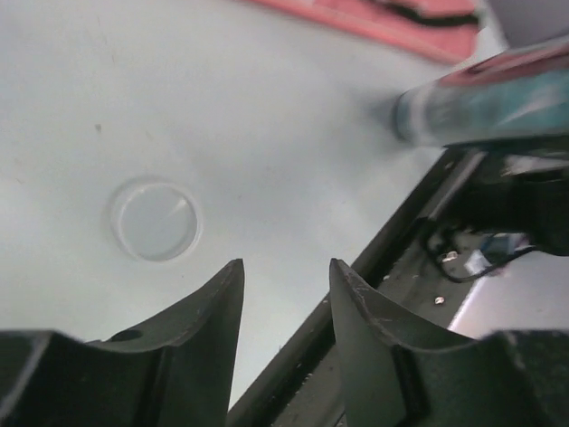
The image puts the spot at pixel <268, 241> at a depth of 33.3 centimeters.
In this image, the depth of the spot at pixel <69, 329> is roughly 25.7 centimeters.
The actual distance between the spot at pixel <358, 14> and the spot at pixel <268, 241> is close to 26.4 centimeters.
The nearer to the camera, of the spot at pixel <185, 160> and the spot at pixel <345, 145>, is the spot at pixel <185, 160>.
The spot at pixel <250, 24> sits 33.4 centimeters from the camera.
Along the camera's viewing axis, the spot at pixel <358, 14> is 38.0 centimeters out.
